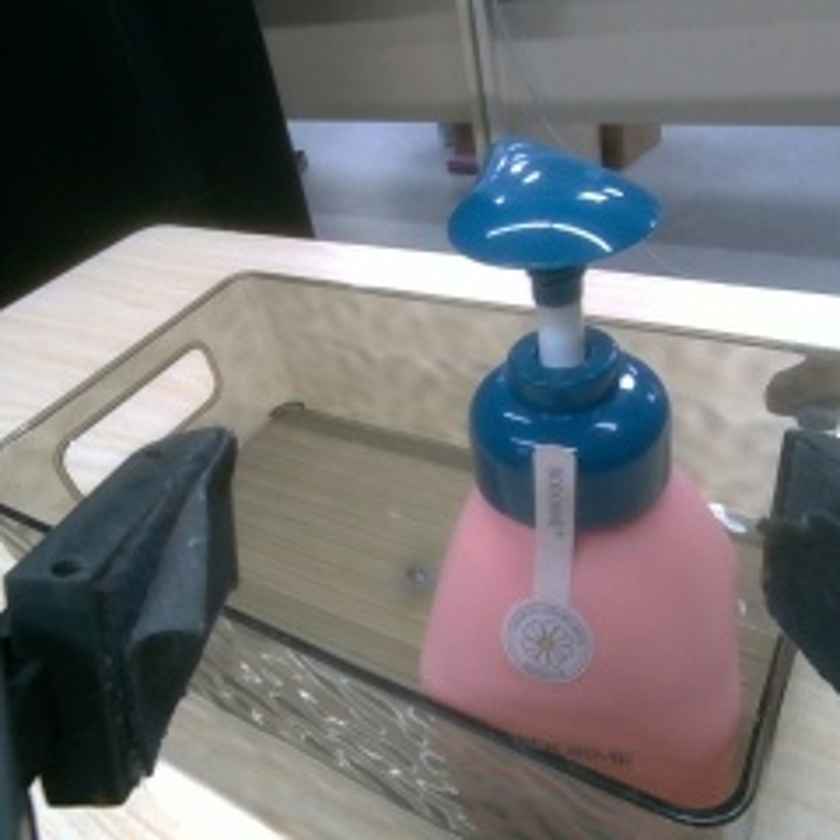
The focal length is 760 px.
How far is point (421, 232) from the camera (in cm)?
202.0
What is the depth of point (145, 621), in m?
0.075
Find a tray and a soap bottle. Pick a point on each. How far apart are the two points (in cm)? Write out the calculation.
Tray: at (334, 369), depth ≈ 35.8 cm
Soap bottle: at (582, 631), depth ≈ 14.2 cm
Offset across the image ≈ 9.7 cm
Depth offset = 35.8 - 14.2 = 21.6 cm
Distance = √(offset across the image² + depth offset²) = √(9.7² + 21.6²) = 23.7 cm
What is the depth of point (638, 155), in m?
2.123
